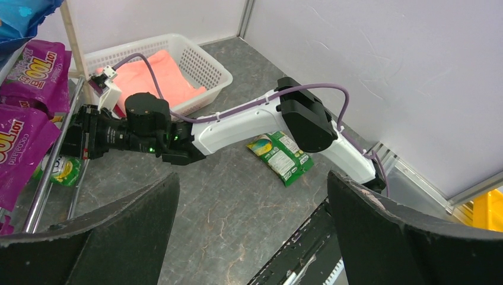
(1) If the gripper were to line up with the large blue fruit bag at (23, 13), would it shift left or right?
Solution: left
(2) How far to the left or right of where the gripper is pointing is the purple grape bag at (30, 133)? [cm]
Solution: left 28.8
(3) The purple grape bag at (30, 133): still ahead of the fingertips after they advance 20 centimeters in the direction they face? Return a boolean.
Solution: false
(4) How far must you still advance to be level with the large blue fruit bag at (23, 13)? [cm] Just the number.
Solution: 19.2
